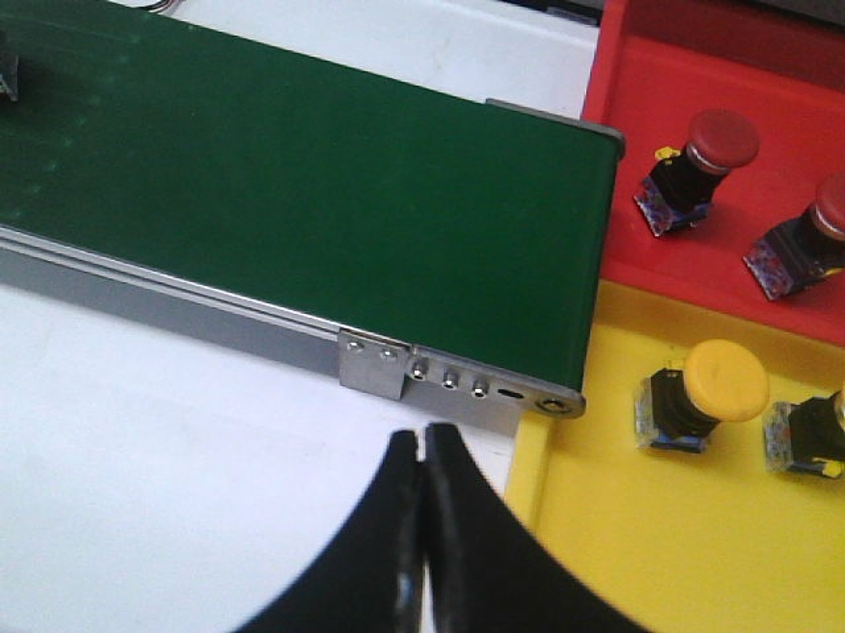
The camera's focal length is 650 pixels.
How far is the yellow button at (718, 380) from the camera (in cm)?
28.2
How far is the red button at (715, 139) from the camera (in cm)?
33.9
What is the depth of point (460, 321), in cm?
29.3
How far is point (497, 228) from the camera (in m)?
0.318
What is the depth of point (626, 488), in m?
0.332
